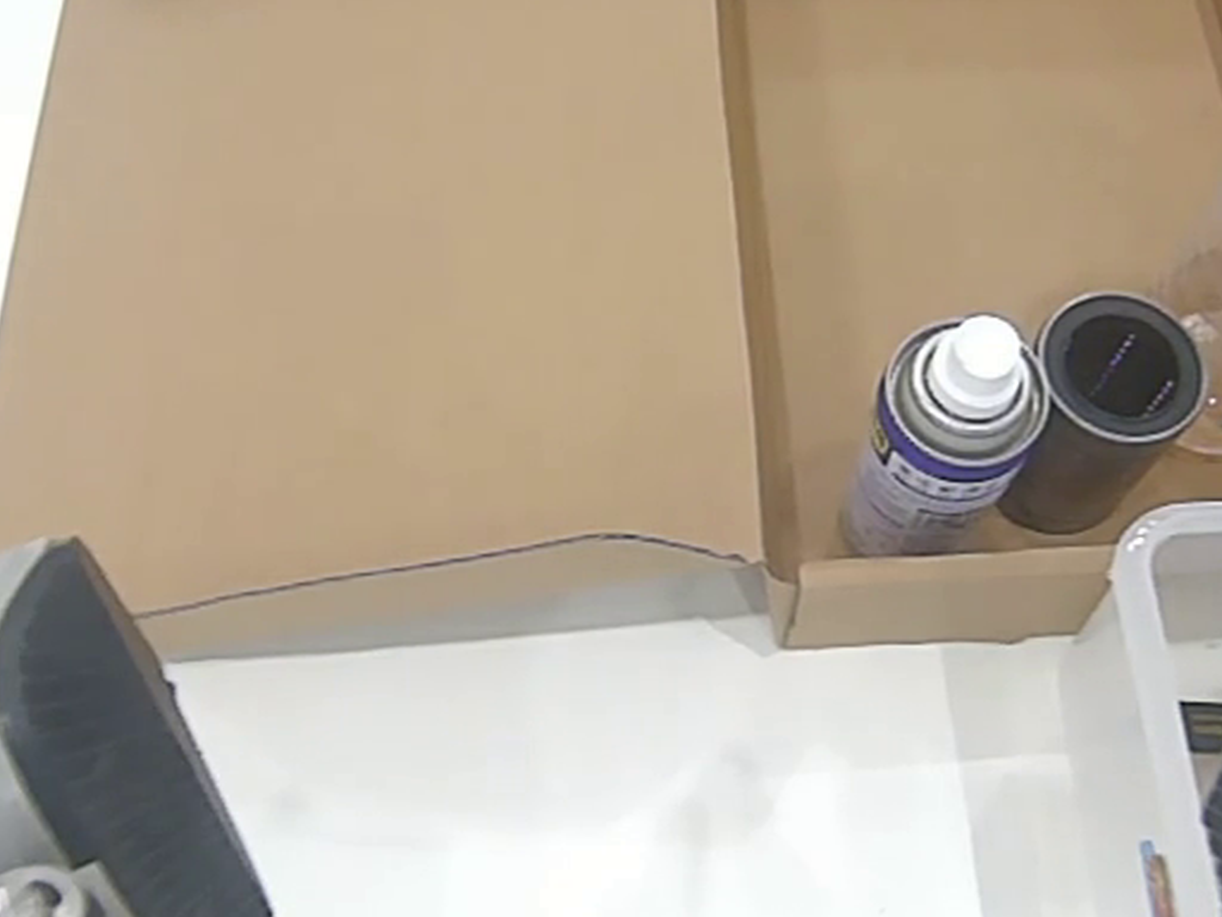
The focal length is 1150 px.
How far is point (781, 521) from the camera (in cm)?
36.0
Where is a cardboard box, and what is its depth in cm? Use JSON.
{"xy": [478, 239], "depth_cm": 37.5}
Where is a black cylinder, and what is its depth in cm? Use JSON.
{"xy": [1125, 371], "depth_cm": 34.0}
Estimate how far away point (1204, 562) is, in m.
0.307
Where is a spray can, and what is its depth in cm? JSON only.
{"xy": [965, 388], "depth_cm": 28.9}
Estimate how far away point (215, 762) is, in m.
0.358
